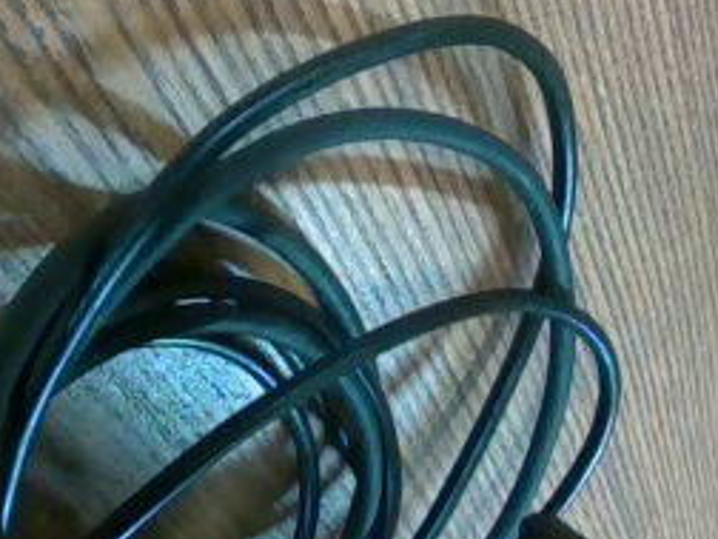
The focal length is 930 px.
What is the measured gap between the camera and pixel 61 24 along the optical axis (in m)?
0.101

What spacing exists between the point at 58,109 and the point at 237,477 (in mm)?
76

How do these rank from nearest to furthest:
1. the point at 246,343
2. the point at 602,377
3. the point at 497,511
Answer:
the point at 246,343 < the point at 602,377 < the point at 497,511

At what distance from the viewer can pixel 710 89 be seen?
0.538 feet

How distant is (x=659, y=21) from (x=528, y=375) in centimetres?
6.9

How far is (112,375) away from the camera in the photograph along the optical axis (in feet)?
0.429

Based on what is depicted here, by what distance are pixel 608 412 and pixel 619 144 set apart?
57 mm

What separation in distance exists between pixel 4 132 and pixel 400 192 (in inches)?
2.36

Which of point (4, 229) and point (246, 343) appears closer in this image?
point (4, 229)

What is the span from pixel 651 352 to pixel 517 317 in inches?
1.67

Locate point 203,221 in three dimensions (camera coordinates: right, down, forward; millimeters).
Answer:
(-21, -6, 120)

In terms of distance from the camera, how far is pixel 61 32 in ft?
0.334

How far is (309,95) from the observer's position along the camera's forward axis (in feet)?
0.405

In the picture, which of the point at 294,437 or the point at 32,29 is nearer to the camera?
the point at 32,29

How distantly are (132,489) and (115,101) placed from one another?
66 mm

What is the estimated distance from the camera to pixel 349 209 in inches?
5.42

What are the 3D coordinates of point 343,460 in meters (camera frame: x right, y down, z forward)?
(-0.003, 0.033, 0.165)

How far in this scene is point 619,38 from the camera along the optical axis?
0.146 m

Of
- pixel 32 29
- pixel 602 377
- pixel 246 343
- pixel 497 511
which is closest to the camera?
pixel 32 29

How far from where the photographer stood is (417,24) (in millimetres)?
122

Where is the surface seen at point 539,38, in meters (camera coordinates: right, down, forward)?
(0.026, -0.034, 0.138)

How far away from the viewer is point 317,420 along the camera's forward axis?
0.156 meters
